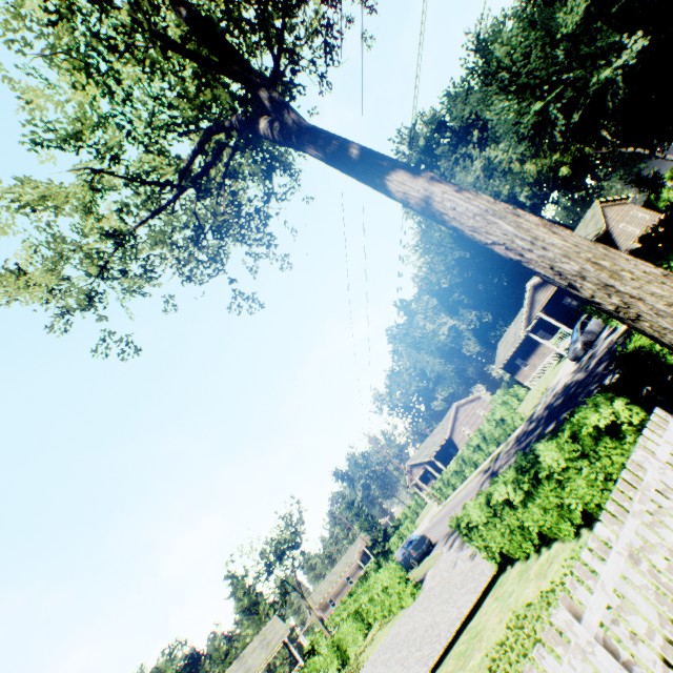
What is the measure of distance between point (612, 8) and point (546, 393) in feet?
80.1

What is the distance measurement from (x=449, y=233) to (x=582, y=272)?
50.7 meters

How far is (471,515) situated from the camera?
10.1 m

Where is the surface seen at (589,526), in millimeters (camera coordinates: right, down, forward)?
(5739, 4308, 7637)

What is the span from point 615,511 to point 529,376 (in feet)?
145

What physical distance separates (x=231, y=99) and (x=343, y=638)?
30648 millimetres

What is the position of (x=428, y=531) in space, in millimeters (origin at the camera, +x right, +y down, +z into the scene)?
(9442, 20017, 34531)

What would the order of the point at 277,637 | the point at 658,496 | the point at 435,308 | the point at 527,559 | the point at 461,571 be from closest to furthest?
the point at 658,496 < the point at 527,559 < the point at 461,571 < the point at 277,637 < the point at 435,308

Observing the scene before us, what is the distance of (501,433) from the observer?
3036 cm

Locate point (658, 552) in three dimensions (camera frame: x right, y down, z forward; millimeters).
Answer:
(5047, 3384, 5270)

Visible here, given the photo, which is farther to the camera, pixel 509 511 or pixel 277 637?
pixel 277 637

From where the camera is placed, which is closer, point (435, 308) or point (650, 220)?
point (650, 220)

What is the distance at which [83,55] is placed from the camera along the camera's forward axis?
867cm

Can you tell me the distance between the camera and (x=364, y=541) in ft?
215

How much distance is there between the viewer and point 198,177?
10141 millimetres

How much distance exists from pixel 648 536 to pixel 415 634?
12.5 meters

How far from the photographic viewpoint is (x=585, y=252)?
3.59 metres

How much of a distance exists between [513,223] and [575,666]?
4272mm

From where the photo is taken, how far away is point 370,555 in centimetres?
7112

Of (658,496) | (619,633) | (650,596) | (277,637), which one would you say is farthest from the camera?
(277,637)

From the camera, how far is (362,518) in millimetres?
58156

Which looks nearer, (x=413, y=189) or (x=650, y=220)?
(x=413, y=189)

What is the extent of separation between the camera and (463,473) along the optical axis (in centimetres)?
3562
